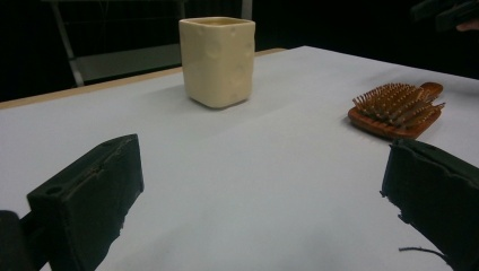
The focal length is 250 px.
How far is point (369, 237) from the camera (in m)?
0.173
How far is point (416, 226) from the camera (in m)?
0.082
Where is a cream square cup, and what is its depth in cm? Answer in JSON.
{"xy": [217, 37], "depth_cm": 29.1}
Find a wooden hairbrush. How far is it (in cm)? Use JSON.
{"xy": [394, 112], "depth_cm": 28.9}
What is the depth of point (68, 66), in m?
1.442
